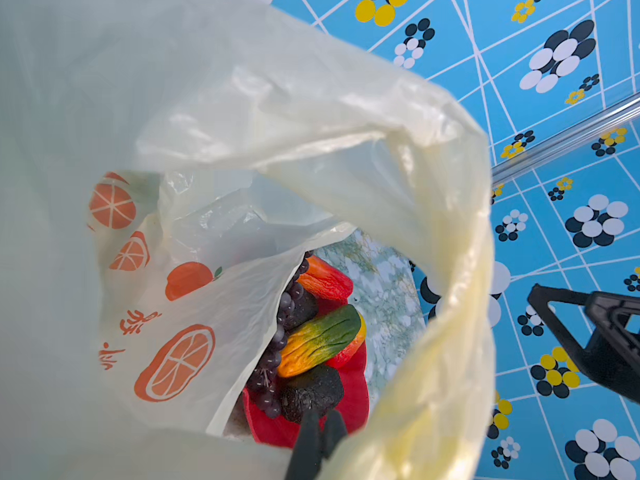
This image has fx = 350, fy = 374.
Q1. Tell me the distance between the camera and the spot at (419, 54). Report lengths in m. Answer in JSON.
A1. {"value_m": 0.61}

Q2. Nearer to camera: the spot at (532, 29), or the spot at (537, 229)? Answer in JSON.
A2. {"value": "spot at (532, 29)"}

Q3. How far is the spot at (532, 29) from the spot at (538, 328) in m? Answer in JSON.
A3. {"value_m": 0.56}

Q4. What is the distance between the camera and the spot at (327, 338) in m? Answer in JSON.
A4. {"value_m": 0.43}

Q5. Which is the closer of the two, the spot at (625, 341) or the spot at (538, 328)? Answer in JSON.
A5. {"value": "spot at (625, 341)"}

